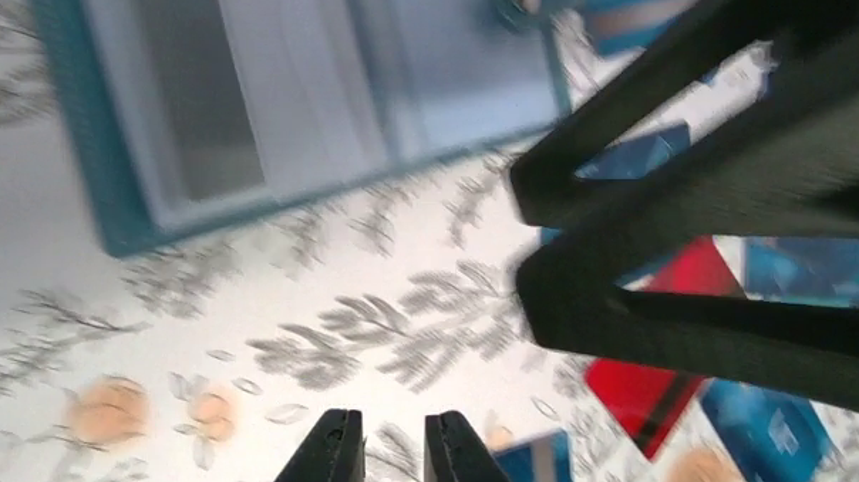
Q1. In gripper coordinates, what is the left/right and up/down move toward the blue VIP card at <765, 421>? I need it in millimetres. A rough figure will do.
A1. It's 167 mm right and 126 mm down in the gripper's frame.

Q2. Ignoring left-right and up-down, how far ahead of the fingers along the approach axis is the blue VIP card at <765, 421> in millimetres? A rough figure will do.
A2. It's 140 mm.

